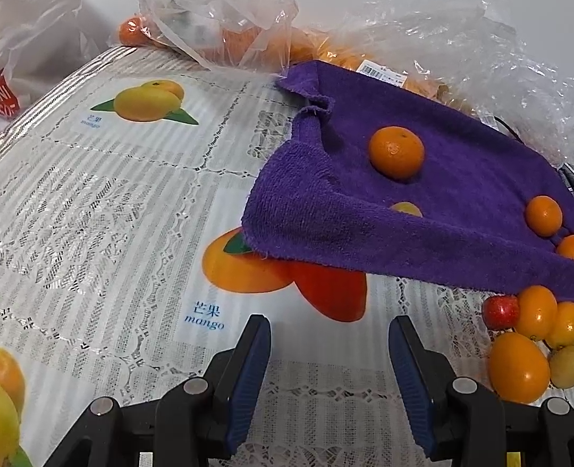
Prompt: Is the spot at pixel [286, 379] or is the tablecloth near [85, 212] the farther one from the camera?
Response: The tablecloth near [85, 212]

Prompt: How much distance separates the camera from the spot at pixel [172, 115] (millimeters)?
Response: 226 mm

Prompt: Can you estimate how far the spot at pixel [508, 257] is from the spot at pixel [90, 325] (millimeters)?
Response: 220 mm

